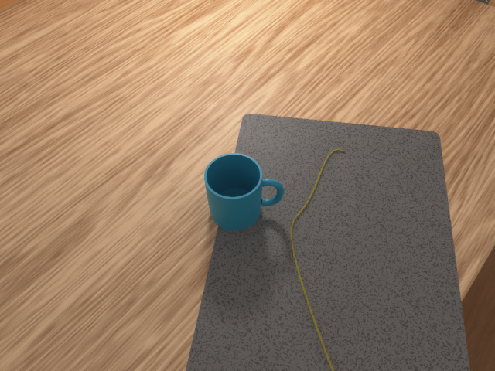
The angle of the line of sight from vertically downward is 37 deg.
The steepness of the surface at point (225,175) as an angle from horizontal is 89 deg.
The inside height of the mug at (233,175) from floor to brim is 7.8 centimeters.
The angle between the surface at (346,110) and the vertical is 90 deg.
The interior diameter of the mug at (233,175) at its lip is 7.4 centimeters.
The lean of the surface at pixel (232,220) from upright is 1 deg.
